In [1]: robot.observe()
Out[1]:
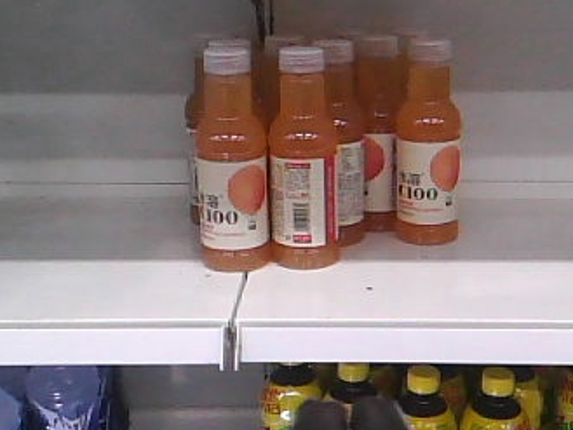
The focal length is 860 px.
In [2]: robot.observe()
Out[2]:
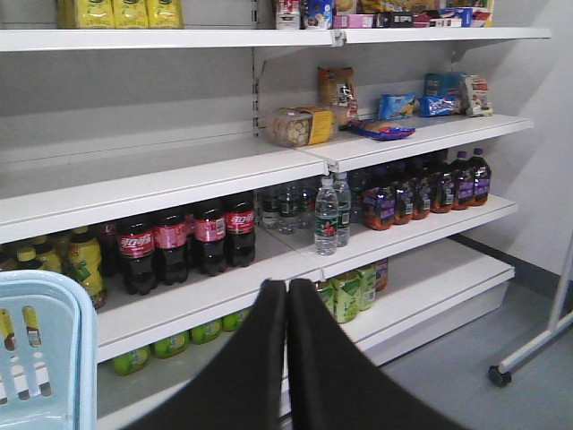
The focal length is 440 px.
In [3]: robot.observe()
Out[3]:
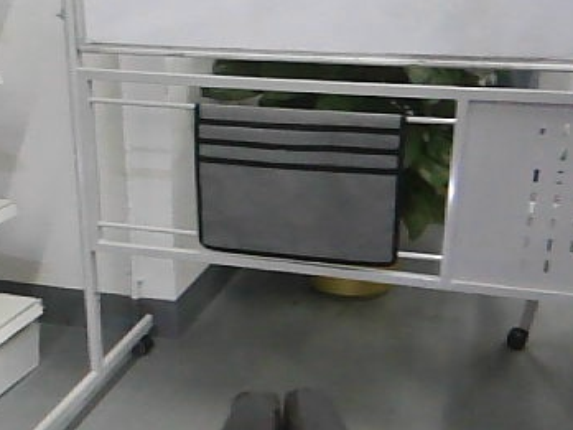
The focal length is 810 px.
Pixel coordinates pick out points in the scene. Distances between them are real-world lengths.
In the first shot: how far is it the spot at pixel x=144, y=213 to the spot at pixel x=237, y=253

Approx. 20.8 cm.

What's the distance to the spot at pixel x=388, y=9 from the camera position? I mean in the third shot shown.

Approx. 139.4 cm.

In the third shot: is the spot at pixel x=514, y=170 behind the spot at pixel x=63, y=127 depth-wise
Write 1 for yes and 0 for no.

0

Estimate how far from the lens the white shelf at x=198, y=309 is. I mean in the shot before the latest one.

Approx. 100.4 cm.

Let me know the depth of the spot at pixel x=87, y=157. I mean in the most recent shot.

Approx. 163.5 cm.

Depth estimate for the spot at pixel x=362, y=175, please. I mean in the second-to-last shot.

Approx. 139.5 cm.

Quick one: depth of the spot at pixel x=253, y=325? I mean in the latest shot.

Approx. 222.3 cm.

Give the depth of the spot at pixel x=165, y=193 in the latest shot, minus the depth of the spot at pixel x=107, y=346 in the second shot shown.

110.9 cm.

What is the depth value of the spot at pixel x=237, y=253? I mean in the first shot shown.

Approx. 78.6 cm.

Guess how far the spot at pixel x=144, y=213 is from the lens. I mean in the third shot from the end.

Approx. 95.8 cm.

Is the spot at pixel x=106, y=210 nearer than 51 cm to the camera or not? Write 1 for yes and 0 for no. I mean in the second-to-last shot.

0

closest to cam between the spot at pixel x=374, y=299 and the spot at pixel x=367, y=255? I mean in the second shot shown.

The spot at pixel x=367, y=255.

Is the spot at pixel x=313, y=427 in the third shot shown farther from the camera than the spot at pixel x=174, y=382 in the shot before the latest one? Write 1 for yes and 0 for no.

0

